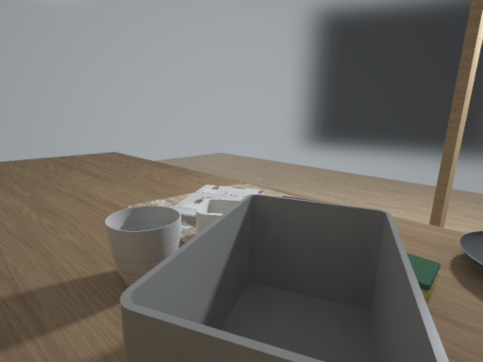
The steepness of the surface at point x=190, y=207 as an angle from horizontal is 0 degrees.
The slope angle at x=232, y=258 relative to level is 90 degrees.
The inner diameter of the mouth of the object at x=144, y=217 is 2.8 inches.
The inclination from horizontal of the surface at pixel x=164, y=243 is 85 degrees.
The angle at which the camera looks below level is 14 degrees.
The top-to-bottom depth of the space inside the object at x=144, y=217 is 2.5 inches.
